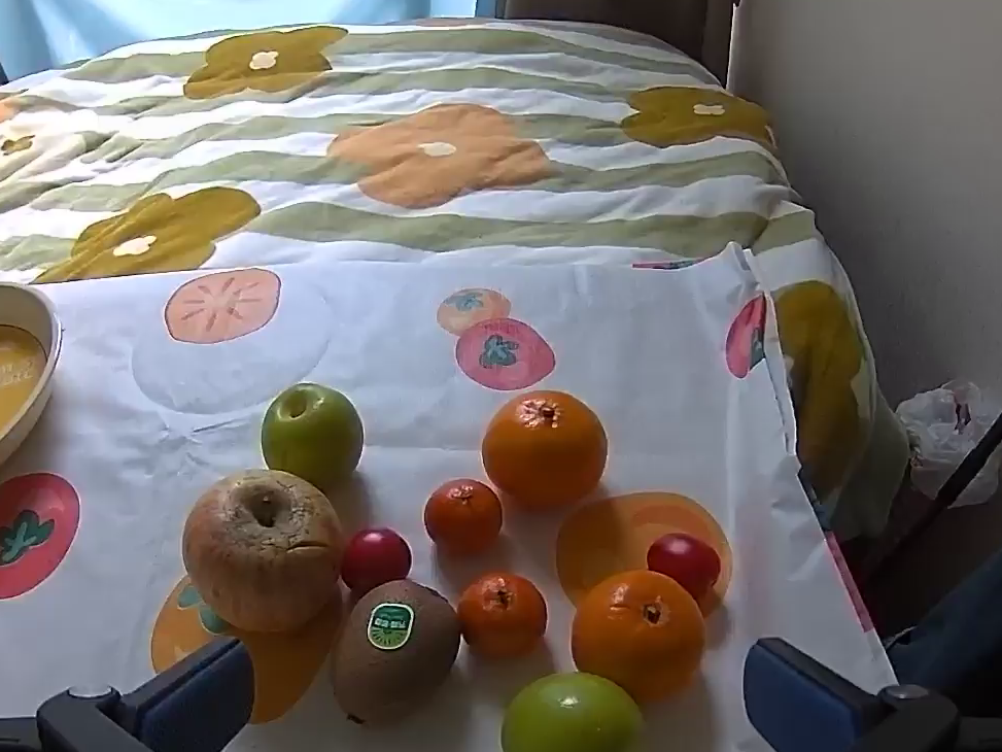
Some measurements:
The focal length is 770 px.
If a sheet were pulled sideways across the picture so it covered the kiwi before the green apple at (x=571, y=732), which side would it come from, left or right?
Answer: Left
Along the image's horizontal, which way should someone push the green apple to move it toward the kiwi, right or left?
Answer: Left
